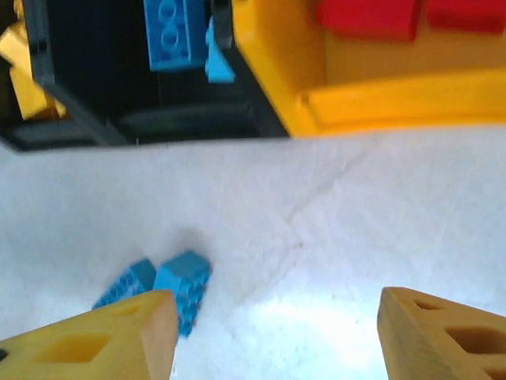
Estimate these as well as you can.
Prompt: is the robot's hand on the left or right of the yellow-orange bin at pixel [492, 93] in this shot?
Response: left

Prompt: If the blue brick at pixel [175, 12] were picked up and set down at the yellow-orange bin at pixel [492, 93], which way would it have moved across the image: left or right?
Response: right

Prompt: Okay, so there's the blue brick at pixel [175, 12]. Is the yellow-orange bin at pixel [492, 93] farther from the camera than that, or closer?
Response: closer

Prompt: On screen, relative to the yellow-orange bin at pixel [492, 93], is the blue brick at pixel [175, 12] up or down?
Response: up

